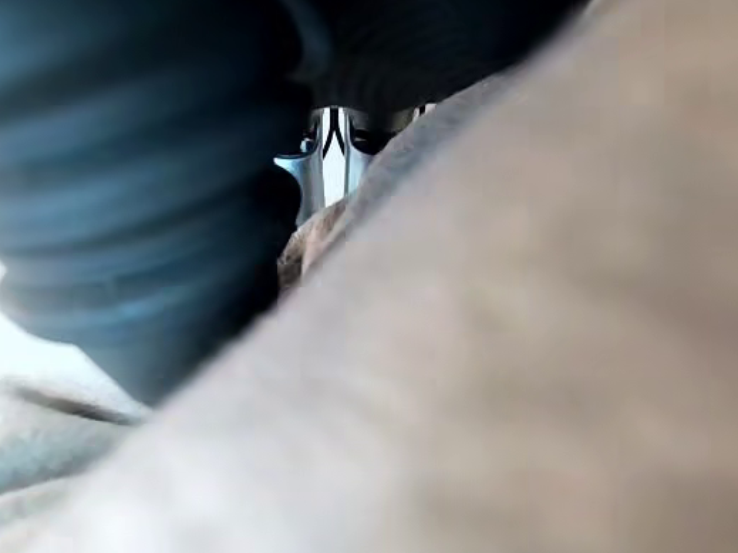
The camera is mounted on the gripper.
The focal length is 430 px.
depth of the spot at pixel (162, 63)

about 0.035 meters

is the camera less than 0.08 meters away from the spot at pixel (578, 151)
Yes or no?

yes

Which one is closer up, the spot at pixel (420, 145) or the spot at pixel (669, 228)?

the spot at pixel (669, 228)

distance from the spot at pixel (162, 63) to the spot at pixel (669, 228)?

about 0.049 meters

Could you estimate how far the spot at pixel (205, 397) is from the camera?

about 0.052 meters

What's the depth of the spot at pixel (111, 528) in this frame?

about 0.046 meters

